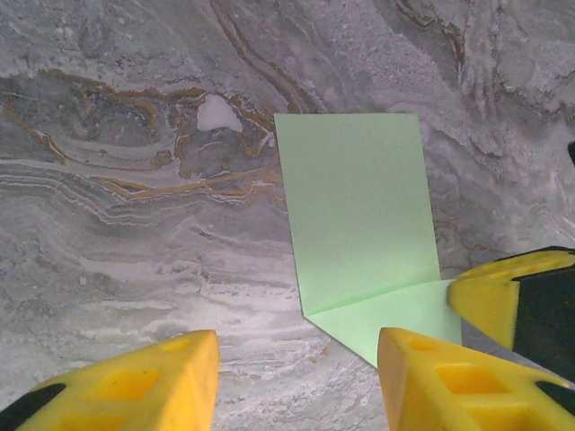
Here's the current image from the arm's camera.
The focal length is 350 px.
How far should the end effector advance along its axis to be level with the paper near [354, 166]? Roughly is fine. 12 centimeters from the fingertips.
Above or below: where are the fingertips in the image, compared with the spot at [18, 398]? The fingertips appear above the spot at [18, 398] in the image.
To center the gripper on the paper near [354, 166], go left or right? Right for the paper near [354, 166].
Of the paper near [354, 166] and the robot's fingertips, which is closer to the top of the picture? The paper near [354, 166] is nearer the top of the picture than the robot's fingertips.
